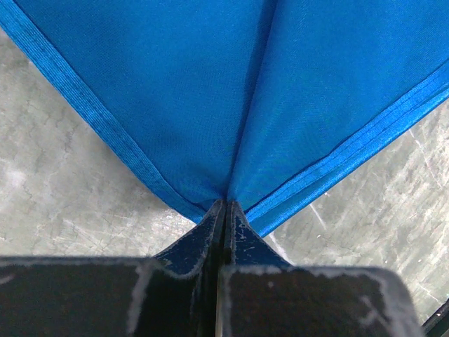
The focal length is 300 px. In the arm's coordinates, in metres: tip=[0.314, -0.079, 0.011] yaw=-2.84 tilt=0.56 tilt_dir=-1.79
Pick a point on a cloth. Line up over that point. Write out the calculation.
Cloth: at (243, 96)
Spot straight below the gripper: (225, 201)
Gap right in the picture ≈ 0.008 m
Gap up in the picture ≈ 0.053 m
Picture right, in the arm's axes = (cos(yaw), sin(yaw)) = (cos(-2.84), sin(-2.84)) = (-0.955, -0.297)
Picture up, in the arm's axes = (-sin(yaw), cos(yaw)) = (0.297, -0.955)
Move = gap right × picture right + gap up × picture up = 0.008 × (-0.955, -0.297) + 0.053 × (0.297, -0.955) = (0.008, -0.053) m
New position = tip + move = (0.314, -0.079) + (0.008, -0.053) = (0.322, -0.132) m
Length of the move = √(0.008² + (-0.053)²) = 0.054 m
Already lined up (within 0.02 m)? 0.054 ≥ 0.02, so no
